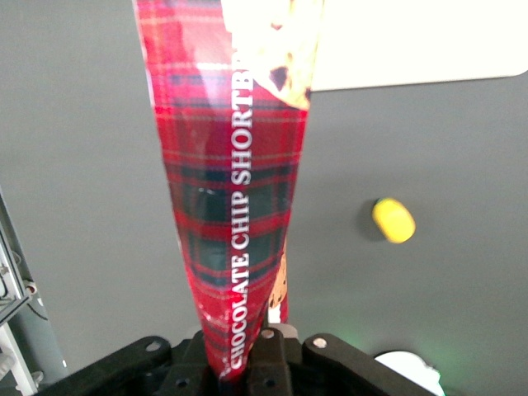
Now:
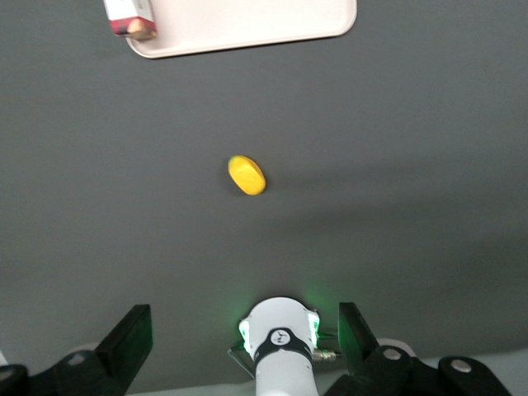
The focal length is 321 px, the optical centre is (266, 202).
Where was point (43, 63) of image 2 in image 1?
hidden
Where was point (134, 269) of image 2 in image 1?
hidden
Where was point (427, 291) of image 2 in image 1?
out of view
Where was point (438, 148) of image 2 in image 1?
out of view
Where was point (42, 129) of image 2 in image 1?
hidden
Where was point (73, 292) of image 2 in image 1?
[185, 336]
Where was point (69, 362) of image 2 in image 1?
on the gripper
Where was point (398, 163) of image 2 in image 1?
out of view
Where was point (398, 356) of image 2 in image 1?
on the gripper
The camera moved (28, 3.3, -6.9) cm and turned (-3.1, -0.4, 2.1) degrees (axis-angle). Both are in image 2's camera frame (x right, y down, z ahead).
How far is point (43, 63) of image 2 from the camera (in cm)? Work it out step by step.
Same point in image 1: hidden, so can't triangulate
Depth ≈ 52.4 cm
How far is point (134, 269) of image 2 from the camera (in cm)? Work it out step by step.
Same point in image 1: hidden, so can't triangulate
Depth ≈ 67.7 cm
